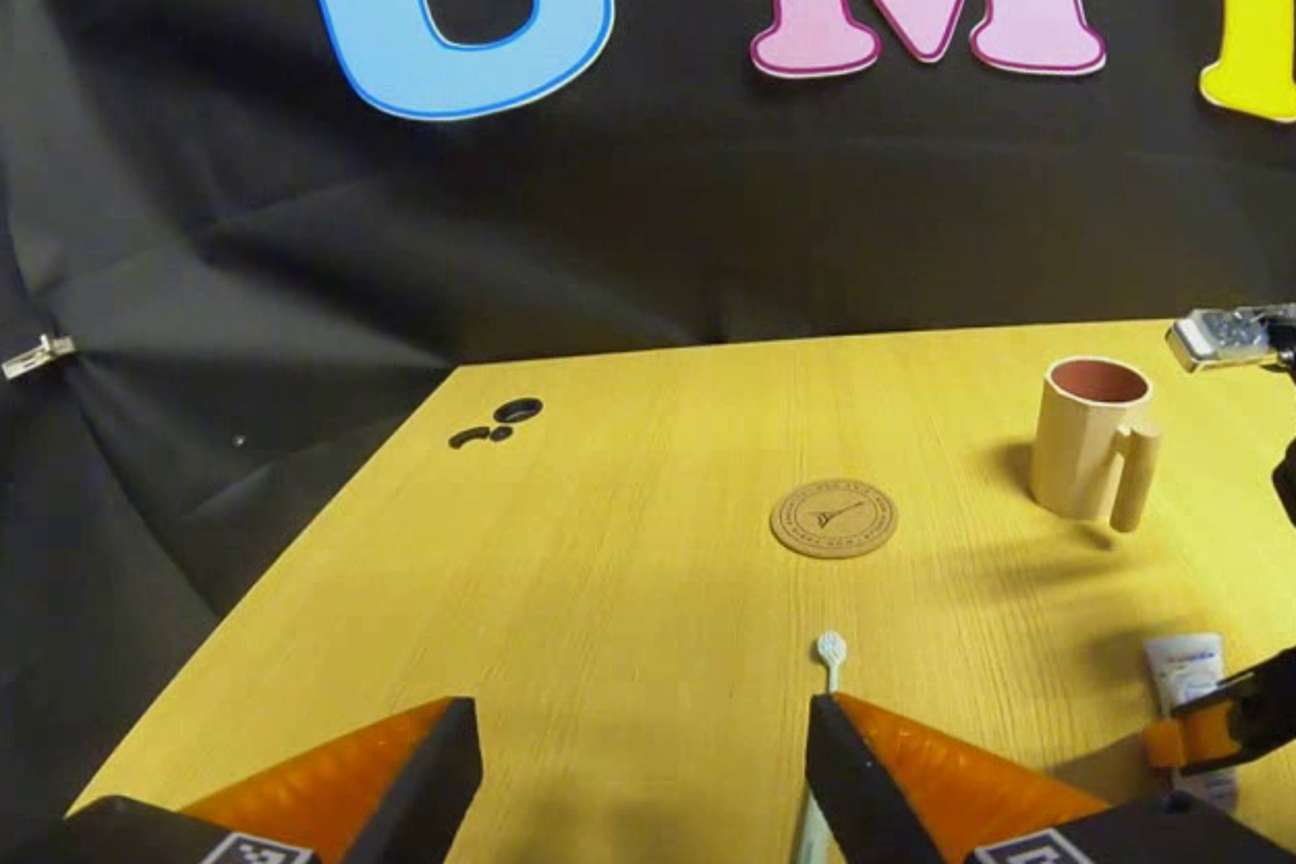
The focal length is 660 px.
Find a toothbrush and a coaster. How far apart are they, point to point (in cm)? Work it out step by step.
Toothbrush: at (809, 860), depth ~ 21.7 cm
Coaster: at (834, 521), depth ~ 43.5 cm
Offset in the image plane ~ 14.7 cm
Depth offset = 43.5 - 21.7 = 21.8 cm
Distance = sqrt(offset in the image plane**2 + depth offset**2) = sqrt(14.7**2 + 21.8**2) = 26.3 cm
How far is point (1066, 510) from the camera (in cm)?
38.3
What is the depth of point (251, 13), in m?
0.492
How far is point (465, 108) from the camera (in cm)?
55.8
